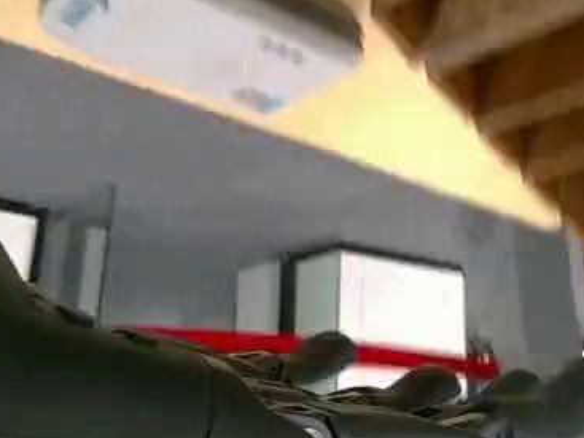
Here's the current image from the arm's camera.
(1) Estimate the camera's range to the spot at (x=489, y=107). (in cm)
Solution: About 20.2 centimetres
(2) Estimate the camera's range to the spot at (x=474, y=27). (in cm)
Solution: About 14.7 centimetres
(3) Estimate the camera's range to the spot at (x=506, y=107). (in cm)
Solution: About 19.8 centimetres
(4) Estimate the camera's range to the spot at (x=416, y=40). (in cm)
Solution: About 19.1 centimetres
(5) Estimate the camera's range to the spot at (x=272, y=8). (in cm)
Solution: About 29.2 centimetres
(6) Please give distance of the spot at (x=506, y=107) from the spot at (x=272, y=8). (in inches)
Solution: About 5.1 inches
